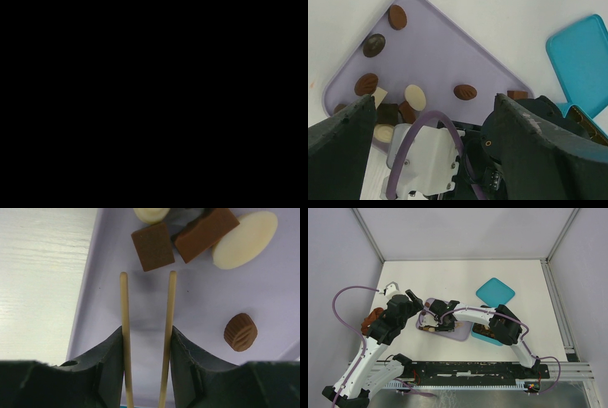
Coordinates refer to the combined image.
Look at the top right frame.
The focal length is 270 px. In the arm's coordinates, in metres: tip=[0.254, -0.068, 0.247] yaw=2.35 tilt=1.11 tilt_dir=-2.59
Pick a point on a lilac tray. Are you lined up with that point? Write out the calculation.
Lilac tray: pixel (443, 50)
Going straight down, the gripper lands at: (362, 107)
Gap right in the picture ≈ 0.120 m
Gap up in the picture ≈ 0.091 m
Picture right, in the arm's axes = (cos(yaw), sin(yaw)) = (cos(2.35), sin(2.35)) = (-0.703, 0.711)
Picture up, in the arm's axes = (-sin(yaw), cos(yaw)) = (-0.711, -0.703)
Move = gap right · picture right + gap up · picture up = 0.120 · (-0.703, 0.711) + 0.091 · (-0.711, -0.703) = (-0.149, 0.021) m
Target = tip + move = (0.254, -0.068) + (-0.149, 0.021) = (0.105, -0.047) m
Length of the move = √((-0.149)² + 0.021²) = 0.150 m
Lined up (within 0.02 m)? 0.150 ≥ 0.02, so no
